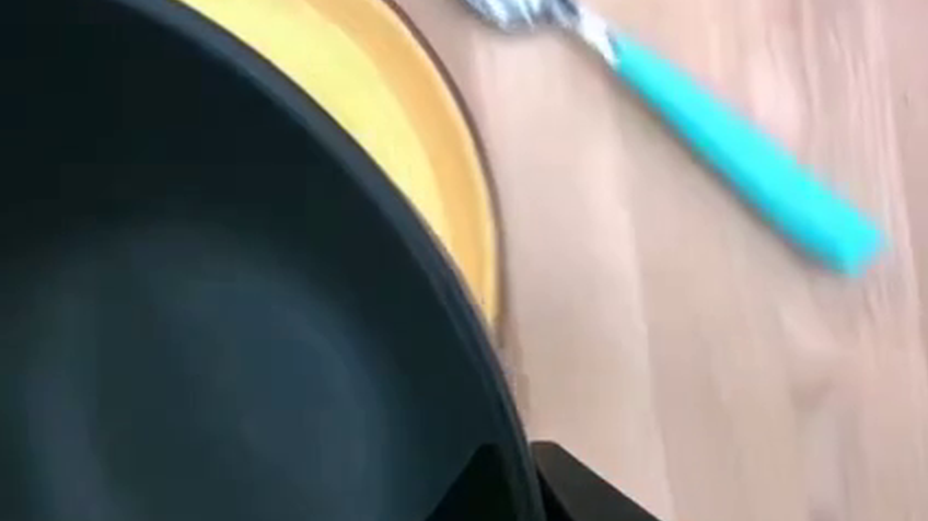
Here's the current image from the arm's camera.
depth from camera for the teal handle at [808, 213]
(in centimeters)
24.2 cm
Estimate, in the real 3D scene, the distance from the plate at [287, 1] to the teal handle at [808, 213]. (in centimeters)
19.9 cm
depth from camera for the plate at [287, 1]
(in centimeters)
25.4 cm
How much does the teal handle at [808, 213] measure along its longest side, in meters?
0.115 m
